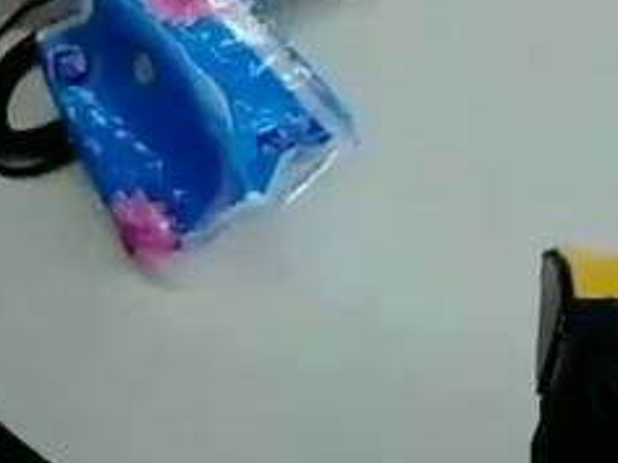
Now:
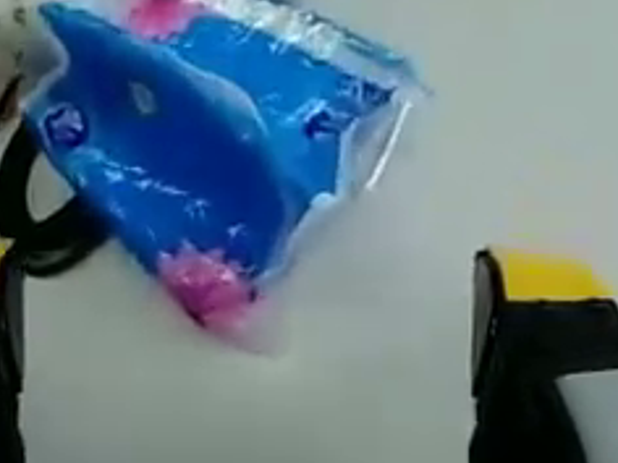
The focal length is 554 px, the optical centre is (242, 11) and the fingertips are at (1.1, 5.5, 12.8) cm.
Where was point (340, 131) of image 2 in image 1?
[283, 150]
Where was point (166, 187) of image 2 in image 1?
[138, 142]
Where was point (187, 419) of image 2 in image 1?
[97, 325]
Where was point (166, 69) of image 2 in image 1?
[168, 53]
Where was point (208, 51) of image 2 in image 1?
[204, 49]
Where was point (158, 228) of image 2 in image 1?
[121, 171]
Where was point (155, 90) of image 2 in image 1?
[155, 64]
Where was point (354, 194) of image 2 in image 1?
[279, 200]
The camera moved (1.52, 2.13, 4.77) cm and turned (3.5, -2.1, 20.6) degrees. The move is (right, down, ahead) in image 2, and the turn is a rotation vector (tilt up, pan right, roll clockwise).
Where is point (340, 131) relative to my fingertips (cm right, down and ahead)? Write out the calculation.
Same point in image 1: (283, 150)
Lens distortion: small
Without the rotation = (283, 150) rotated by (-3.5, 2.1, -20.6) degrees = (357, 159)
Shift in y = 159 - 131 = 28 px
Pixels from centre = 159 - 11 = 148 px
Depth = (focal length × move down - pixels from centre × move ahead) / shift = (554 × 2.13 - 148 × 4.77) / 28 = (1180.02 - 705.96) / 28 = 474.06 / 28 = 16.9 cm
Right of the camera ≈ 3.1 cm
Down from the camera ≈ 3.8 cm
Offset = (right, down, depth) - fingertips = (3.1, 3.8, 16.9) - (1.1, 5.5, 12.8) = (2.0, -1.7, 4.1) cm
Between the fingers? no
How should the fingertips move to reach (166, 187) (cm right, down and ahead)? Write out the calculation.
Same point in image 1: (138, 142)
Lens distortion: small
Without the rotation = (138, 142) rotated by (-3.5, 2.1, -20.6) degrees = (216, 202)
Shift in x = 216 - 166 = 50 px
Pixels from centre = 216 - 242 = -26 px
Depth = (focal length × move right - pixels from centre × move ahead) / shift = (554 × 1.52 - (-26) × 4.77) / 50 = (842.08 - (-124.02)) / 50 = 966.1 / 50 = 19.3 cm
Right of the camera ≈ -2.8 cm
Down from the camera ≈ 6.4 cm
Offset = (right, down, depth) - fingertips = (-2.8, 6.4, 19.3) - (1.1, 5.5, 12.8) = (-3.9, 0.9, 6.5) cm
Between the fingers? no
